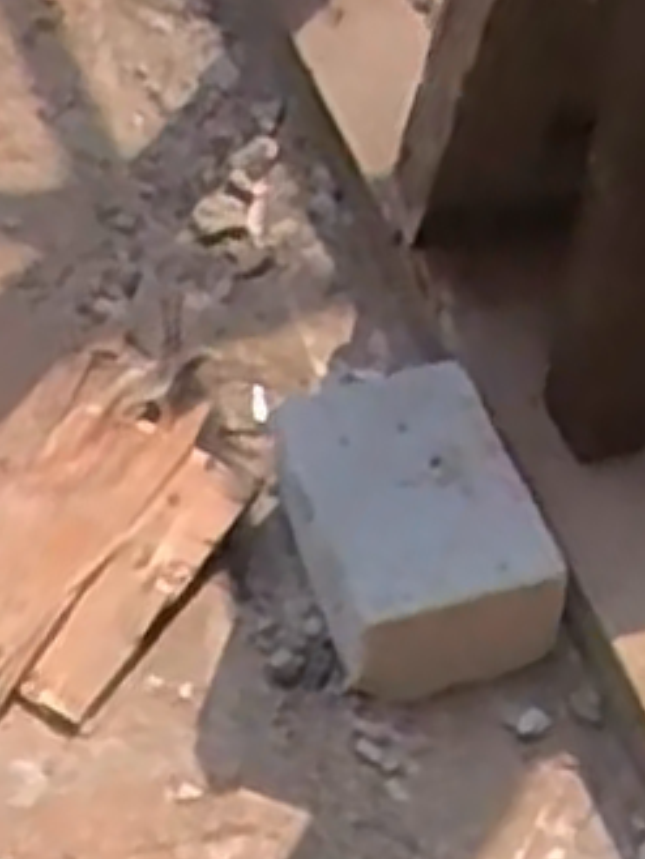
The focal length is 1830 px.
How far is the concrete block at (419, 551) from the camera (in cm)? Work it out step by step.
Edge pixels: (354, 376), (478, 682)
Physical size ≈ 21.9 cm
Apparent size = √((478 − 354)² + (682 − 376)²) = 330 px
Depth = focal length × physical size ÷ apparent size = 1830 × 21.9 ÷ 330 = 121.4 cm
